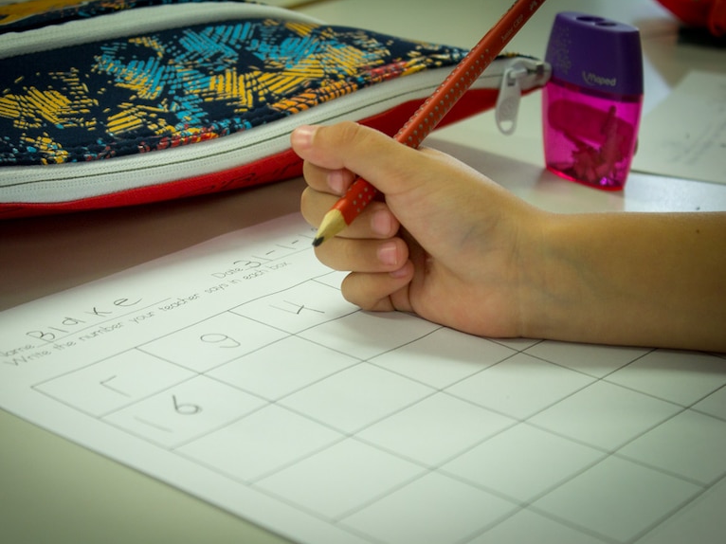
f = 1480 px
<question>Give me the range from the camera to the pencil sharpener.
1. 93 centimeters 2. 48 centimeters 3. 177 centimeters 4. 338 centimeters</question>
<answer>2.</answer>
<question>is the purple sharpener cap closer than 19 centimeters to the camera
1. Yes 2. No</question>
<answer>2.</answer>
<question>What is the depth value of the point at (x=408, y=53)?
1. 48 centimeters 2. 110 centimeters 3. 73 centimeters</question>
<answer>1.</answer>
<question>What is the distance between the camera and the point at (x=272, y=188)?
1. 98 centimeters 2. 34 centimeters 3. 48 centimeters 4. 69 centimeters</question>
<answer>3.</answer>
<question>From where this photo was taken, how far away is the point at (x=607, y=343)?
1. 79 centimeters 2. 18 centimeters 3. 38 centimeters</question>
<answer>3.</answer>
